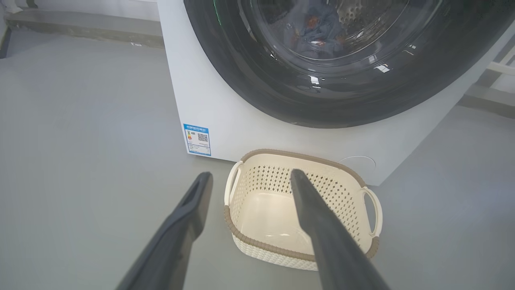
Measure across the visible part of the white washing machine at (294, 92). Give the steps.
True size ≈ 58.1 cm
Endpoints: (174, 92), (463, 92)
Apparent size = 463 - 174 = 289 px
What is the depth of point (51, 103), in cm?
69.4
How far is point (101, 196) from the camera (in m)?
0.48
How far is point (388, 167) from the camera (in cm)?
51.6
